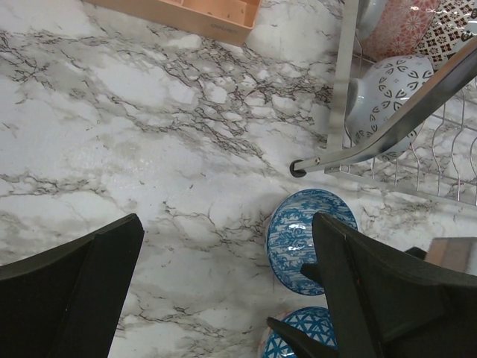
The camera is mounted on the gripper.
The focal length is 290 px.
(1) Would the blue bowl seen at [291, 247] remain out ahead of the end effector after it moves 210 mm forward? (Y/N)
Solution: N
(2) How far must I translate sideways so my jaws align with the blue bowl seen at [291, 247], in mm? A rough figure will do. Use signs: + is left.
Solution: -71
